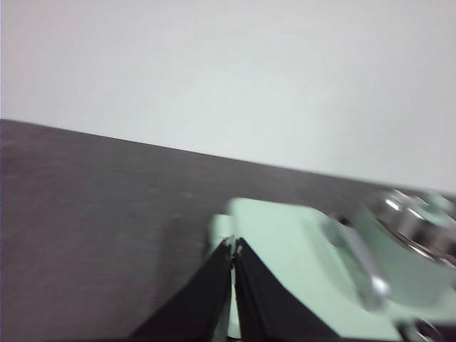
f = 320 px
The gripper's remaining advance to be level with the lid is 29 centimetres.
Taken left-right from the claw, the lid is located 26 centimetres to the right.
